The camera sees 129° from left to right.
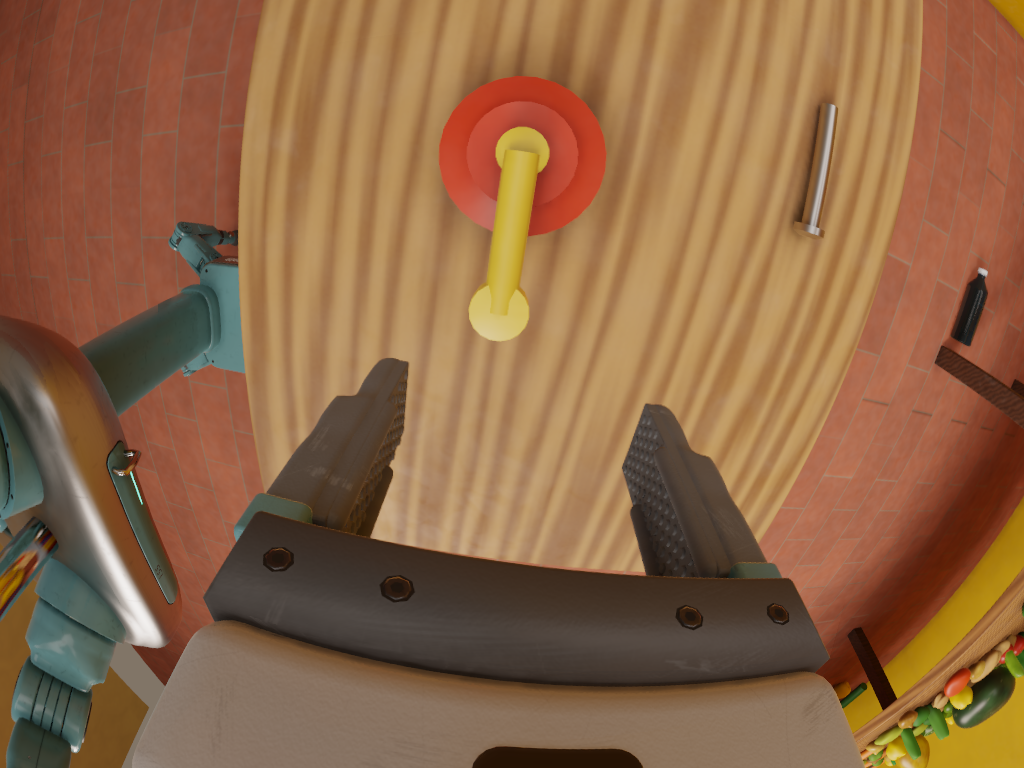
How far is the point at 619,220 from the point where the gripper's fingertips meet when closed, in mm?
236

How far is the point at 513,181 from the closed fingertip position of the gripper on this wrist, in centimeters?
14.3

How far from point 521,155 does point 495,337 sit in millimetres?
108

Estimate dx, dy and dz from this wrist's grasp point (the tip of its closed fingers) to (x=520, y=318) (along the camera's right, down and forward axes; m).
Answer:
(0.002, -0.050, 0.114)

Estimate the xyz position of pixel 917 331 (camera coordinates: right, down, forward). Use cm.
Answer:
(146.7, -19.0, 117.4)

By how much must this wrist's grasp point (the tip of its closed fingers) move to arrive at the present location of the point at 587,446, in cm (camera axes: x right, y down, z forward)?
(6.7, 4.7, 26.6)

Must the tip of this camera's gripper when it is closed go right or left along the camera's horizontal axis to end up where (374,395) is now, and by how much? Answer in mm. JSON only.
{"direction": "left", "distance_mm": 41}

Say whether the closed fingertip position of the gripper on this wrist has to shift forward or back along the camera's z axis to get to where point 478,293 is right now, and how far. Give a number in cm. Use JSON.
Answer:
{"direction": "forward", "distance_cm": 10.9}

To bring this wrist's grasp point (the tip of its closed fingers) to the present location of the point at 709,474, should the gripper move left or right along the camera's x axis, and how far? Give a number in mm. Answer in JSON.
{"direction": "right", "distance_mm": 50}

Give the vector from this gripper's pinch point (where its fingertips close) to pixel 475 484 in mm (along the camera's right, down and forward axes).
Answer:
(-40, 88, 289)

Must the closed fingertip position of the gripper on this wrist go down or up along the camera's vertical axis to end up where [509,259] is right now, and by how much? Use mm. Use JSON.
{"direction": "up", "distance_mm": 82}

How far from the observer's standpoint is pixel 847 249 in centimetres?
32.4

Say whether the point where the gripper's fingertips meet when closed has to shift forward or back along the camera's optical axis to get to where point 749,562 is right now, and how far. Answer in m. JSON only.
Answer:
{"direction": "back", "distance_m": 0.070}

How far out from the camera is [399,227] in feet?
1.097

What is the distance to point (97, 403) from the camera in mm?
317

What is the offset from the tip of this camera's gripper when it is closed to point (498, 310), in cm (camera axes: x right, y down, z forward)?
(-1.1, -5.4, 11.0)

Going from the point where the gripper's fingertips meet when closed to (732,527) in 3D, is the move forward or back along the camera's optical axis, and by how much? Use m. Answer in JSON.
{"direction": "back", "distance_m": 0.059}

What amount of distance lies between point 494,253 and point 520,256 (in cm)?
1.5

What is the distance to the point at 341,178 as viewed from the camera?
0.316m
